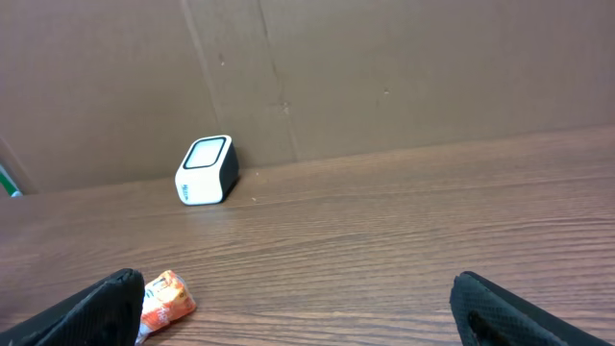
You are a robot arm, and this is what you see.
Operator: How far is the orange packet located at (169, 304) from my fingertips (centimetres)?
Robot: About 27.6 centimetres straight-line.
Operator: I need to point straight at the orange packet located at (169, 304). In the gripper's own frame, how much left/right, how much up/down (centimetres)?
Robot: Move 13.8 centimetres to the left and 18.0 centimetres down.
